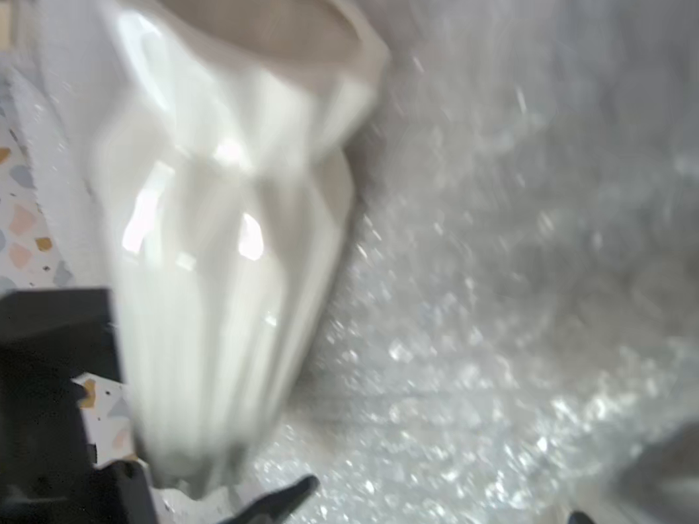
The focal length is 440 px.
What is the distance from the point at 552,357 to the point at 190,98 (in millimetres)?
87

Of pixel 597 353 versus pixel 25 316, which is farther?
pixel 25 316

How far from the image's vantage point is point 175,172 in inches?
3.83

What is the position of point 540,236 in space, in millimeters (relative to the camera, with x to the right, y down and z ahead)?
(40, -5, 88)

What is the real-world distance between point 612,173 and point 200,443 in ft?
0.507

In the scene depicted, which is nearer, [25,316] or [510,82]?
[510,82]

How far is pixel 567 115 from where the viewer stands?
78mm

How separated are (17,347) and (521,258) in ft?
0.568

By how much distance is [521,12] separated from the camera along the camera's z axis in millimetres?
80

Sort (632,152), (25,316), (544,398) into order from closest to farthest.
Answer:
(632,152) → (544,398) → (25,316)

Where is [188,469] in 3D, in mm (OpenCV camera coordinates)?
(-60, 75, 179)

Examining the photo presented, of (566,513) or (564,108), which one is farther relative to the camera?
(566,513)

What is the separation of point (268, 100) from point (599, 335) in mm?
76

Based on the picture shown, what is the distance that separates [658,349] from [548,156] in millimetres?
40

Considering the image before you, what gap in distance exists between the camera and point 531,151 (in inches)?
3.34

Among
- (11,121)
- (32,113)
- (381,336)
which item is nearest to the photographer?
(381,336)

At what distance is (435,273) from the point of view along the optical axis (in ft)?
0.381

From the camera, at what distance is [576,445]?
94 mm

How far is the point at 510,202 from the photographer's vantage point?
0.092 meters

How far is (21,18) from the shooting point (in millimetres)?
454

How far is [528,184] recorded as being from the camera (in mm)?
87

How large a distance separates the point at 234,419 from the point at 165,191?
87mm

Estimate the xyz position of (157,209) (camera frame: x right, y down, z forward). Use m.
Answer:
(-0.039, -0.010, 0.102)
